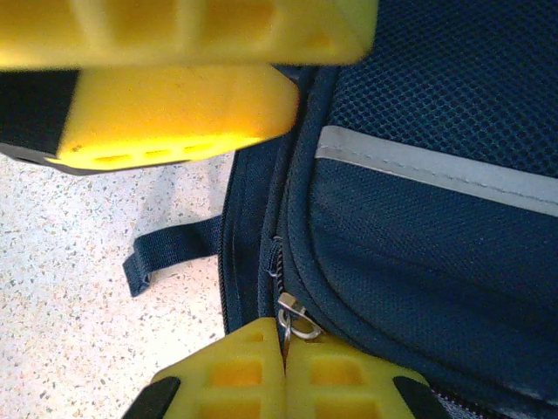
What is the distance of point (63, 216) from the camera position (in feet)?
0.860

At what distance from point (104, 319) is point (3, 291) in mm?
94

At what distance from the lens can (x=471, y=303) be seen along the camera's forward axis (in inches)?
2.72

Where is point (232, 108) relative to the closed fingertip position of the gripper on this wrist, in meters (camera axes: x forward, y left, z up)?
(0.000, 0.014, 0.063)

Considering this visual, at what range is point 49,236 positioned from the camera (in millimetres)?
261

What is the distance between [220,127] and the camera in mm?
92

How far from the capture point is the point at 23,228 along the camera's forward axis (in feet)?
0.882

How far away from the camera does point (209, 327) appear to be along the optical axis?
213mm

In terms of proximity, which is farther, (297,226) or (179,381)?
(297,226)

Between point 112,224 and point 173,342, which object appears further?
point 112,224

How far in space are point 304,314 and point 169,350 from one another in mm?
167

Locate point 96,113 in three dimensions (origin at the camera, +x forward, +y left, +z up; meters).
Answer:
(0.083, 0.045, 0.025)

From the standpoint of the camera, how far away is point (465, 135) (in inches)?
3.27

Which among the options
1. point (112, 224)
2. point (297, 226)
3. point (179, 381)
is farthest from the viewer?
point (112, 224)

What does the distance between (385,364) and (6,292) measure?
299 millimetres

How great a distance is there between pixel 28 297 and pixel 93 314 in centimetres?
6.1

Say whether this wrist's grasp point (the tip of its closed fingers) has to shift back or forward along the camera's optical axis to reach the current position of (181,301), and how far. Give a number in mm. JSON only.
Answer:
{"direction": "forward", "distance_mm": 129}

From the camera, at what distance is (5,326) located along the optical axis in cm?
24.9

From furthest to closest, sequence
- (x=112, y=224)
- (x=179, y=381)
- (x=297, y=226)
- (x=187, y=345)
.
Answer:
1. (x=112, y=224)
2. (x=187, y=345)
3. (x=297, y=226)
4. (x=179, y=381)

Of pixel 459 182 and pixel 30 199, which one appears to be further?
pixel 30 199

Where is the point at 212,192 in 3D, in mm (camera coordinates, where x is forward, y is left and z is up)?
(236, 47, 14)

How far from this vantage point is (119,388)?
21.7cm

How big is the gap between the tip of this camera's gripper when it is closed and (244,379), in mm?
23

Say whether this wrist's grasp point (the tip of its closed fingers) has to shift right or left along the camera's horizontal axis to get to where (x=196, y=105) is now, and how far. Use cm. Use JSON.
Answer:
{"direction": "left", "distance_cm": 2.4}

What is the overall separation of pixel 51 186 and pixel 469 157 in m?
0.300

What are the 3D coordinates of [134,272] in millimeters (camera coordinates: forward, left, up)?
(232, 100, -41)

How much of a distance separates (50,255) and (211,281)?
0.444 feet
